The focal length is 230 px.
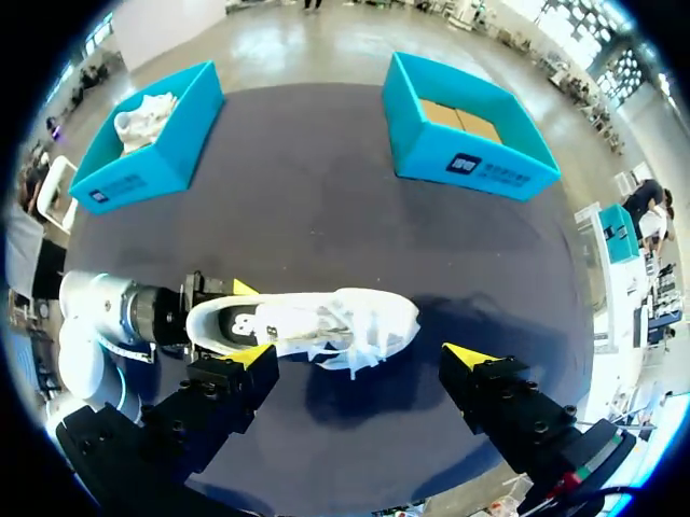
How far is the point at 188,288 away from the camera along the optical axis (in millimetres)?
235

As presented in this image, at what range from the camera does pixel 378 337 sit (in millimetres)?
261

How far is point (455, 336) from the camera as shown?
342 mm

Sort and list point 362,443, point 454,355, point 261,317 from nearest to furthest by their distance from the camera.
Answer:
1. point 454,355
2. point 261,317
3. point 362,443

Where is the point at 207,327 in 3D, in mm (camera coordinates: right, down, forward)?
(-176, 73, 211)

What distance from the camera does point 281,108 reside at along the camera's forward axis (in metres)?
0.409

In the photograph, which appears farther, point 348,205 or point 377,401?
point 348,205

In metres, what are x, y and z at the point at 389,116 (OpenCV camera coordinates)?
(0.065, -0.324, 0.418)

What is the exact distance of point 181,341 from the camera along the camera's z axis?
21.7 centimetres

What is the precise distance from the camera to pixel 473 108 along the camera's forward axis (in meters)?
0.481

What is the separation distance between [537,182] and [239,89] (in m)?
0.788

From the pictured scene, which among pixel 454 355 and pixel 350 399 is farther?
pixel 350 399

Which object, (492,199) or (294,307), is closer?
(294,307)

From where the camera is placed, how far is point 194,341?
179 millimetres

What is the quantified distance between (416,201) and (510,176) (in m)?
0.217

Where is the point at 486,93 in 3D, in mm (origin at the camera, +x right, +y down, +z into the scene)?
(348, -473, 416)

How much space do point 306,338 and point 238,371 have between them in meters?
0.160

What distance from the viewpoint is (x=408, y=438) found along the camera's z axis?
0.286 m

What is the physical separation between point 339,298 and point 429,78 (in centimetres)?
56.9

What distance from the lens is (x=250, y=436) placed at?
248 mm

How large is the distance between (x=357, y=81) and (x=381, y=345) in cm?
64.0

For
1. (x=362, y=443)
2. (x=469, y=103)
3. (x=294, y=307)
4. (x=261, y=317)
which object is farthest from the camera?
(x=469, y=103)

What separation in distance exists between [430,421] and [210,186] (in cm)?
56.8
